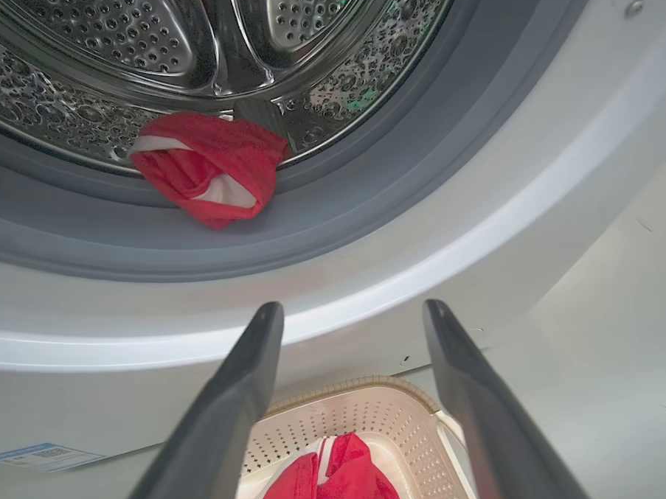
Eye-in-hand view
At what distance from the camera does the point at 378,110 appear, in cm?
20.5

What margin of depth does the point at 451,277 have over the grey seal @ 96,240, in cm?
8.6

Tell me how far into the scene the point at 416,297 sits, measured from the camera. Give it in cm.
26.1

